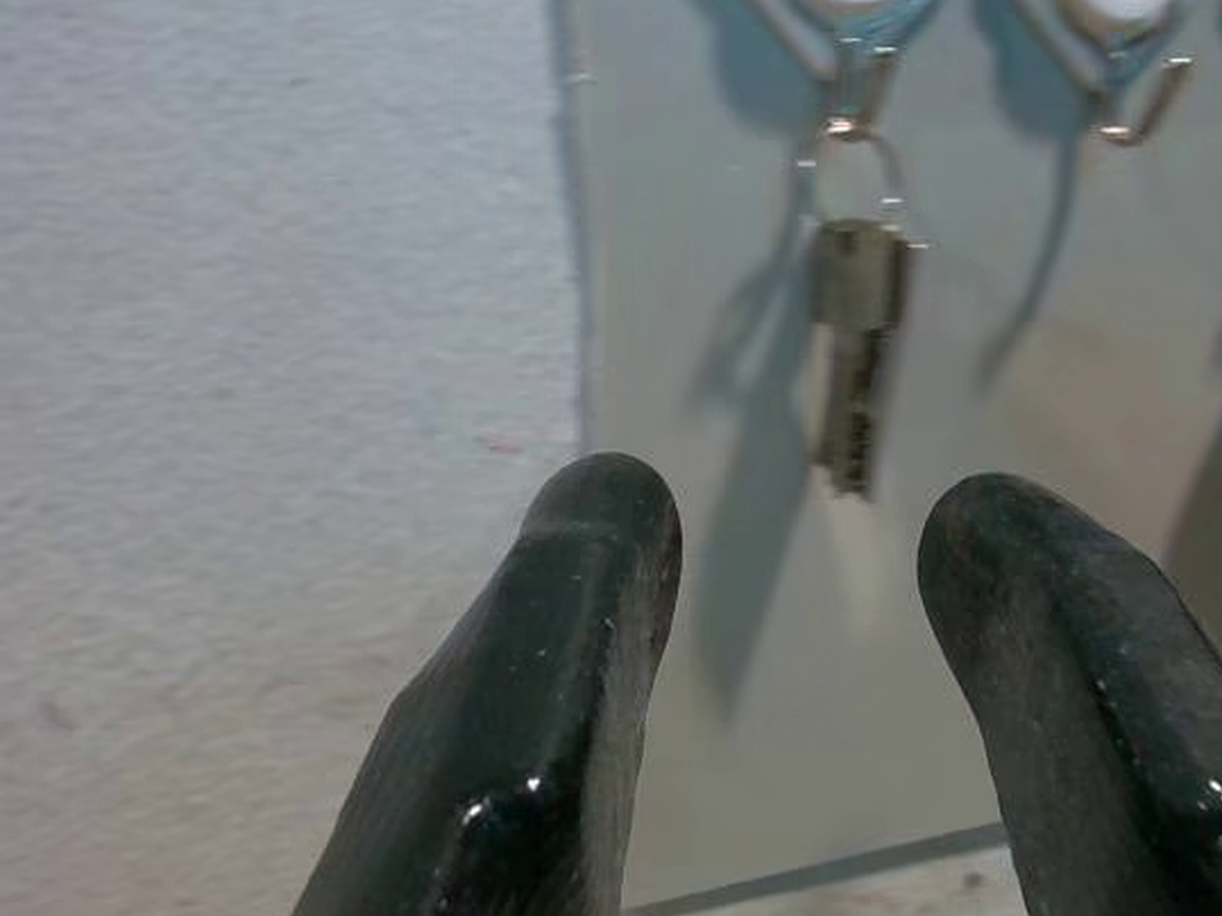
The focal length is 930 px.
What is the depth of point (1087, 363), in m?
0.210
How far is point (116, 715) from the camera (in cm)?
16.9
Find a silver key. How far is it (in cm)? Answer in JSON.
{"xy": [858, 255], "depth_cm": 16.4}
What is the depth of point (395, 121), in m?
0.161
